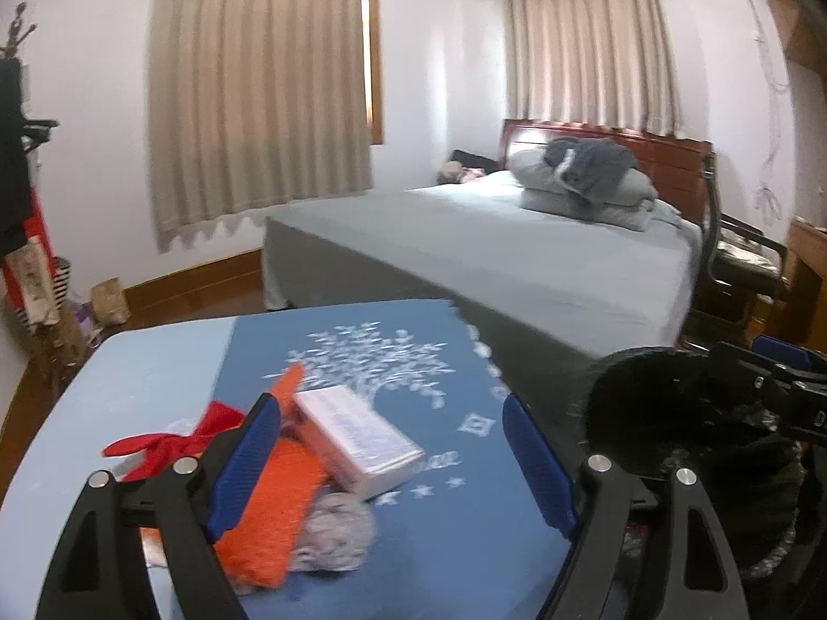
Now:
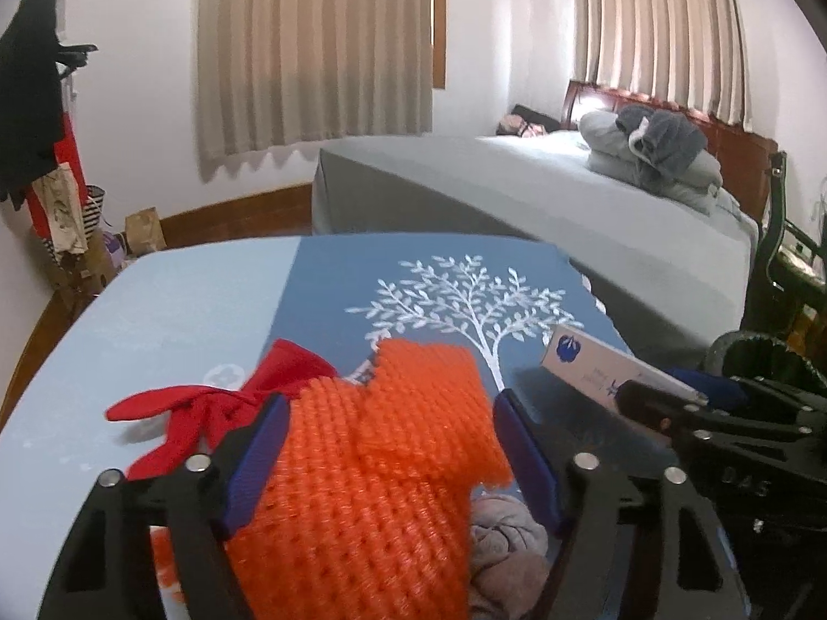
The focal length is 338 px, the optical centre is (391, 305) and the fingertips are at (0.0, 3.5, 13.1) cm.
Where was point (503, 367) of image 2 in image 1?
[377, 411]
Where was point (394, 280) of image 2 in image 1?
[302, 349]
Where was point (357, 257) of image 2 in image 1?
[276, 332]
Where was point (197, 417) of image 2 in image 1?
[162, 453]
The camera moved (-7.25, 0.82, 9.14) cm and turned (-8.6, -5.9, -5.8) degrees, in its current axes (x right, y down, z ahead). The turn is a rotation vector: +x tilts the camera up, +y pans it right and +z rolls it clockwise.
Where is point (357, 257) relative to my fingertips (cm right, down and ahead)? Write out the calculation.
Same point in image 1: (276, 332)
Lens distortion: too large to triangulate
Depth ≈ 36.7 cm
Right of the camera = (x - centre x) * depth / focal length = (357 - 391) * 36.7 / 338 = -3.7 cm
Down from the camera = (y - centre y) * depth / focal length = (257 - 305) * 36.7 / 338 = -5.2 cm
Offset = (right, down, depth) - fingertips = (-3.7, -5.2, 36.7) - (0.0, 3.5, 13.1) = (-3.7, -8.7, 23.6) cm
Would the fingertips close on that exact spot? no
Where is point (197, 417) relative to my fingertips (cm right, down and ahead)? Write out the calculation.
Same point in image 1: (162, 453)
Lens distortion: too large to triangulate
Depth ≈ 15.5 cm
Right of the camera ≈ -10.6 cm
Down from the camera ≈ 6.1 cm
Offset = (right, down, depth) - fingertips = (-10.6, 6.1, 15.5) - (0.0, 3.5, 13.1) = (-10.6, 2.6, 2.4) cm
Would the fingertips close on that exact spot? no
